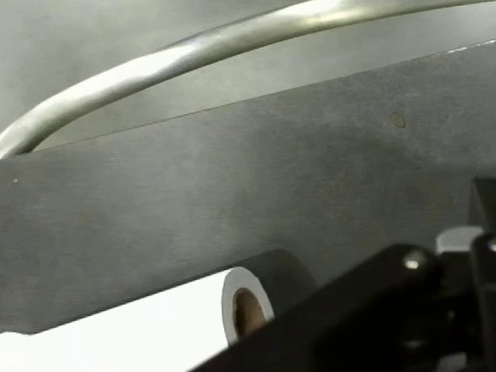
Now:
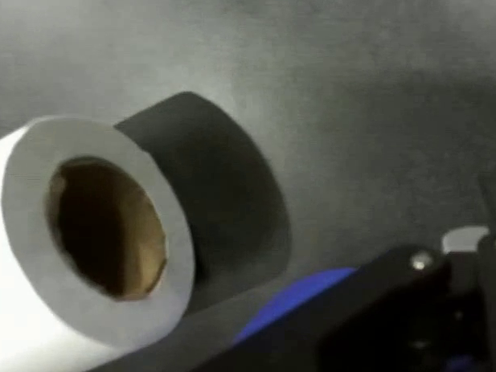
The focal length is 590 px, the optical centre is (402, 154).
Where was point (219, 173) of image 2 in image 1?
[292, 291]
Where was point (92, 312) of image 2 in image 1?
hidden
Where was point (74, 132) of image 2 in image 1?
[231, 276]
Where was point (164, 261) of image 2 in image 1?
hidden
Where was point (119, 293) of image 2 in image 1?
hidden
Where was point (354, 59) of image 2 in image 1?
[366, 244]
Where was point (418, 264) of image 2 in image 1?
on the gripper
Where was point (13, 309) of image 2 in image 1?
hidden
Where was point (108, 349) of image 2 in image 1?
out of view
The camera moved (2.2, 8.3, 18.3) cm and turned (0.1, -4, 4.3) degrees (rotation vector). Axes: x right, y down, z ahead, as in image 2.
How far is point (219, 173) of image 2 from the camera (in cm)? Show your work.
Match in image 1: (292, 291)
Lens distortion: small
Without the rotation = (292, 291) rotated by (-0.1, 4, -4.3) degrees = (345, 297)
Disparity in x = 345 − 219 = 126 px
Pixels from centre = 345 − 402 = -57 px
Depth = (focal length × move right − pixels from centre × move ahead) / disparity = (590 × 2.2 − (-57) × 18.3) / 126 = (1298 − (-1043.1)) / 126 = 2341.1 / 126 = 18.6 cm
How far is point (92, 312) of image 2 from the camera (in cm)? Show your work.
Match in image 1: hidden, so can't triangulate
Depth ≈ 14.5 cm
